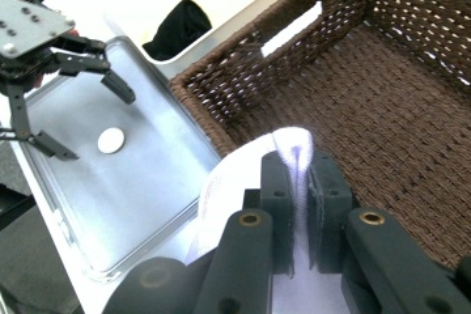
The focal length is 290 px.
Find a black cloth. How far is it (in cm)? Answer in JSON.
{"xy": [186, 24], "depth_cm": 31.0}
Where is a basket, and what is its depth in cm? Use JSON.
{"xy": [408, 77], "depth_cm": 33.9}
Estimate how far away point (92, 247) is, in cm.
32.3
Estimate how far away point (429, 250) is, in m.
0.28
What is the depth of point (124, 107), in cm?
38.1
